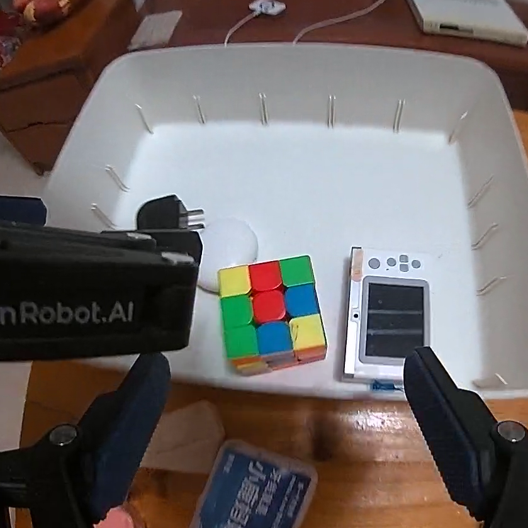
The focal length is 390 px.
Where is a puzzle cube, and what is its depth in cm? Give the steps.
Position in the image: (274, 328)
Edge pixels: (222, 324), (319, 308)
Apparent size = √((319 − 222)² + (324 − 308)²) = 98 px
True size ≈ 5.2 cm
Depth = focal length × true size ÷ apparent size = 390 × 5.2 ÷ 98 = 20.7 cm
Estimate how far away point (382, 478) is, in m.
0.206
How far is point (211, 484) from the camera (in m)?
0.182
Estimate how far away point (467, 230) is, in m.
0.272
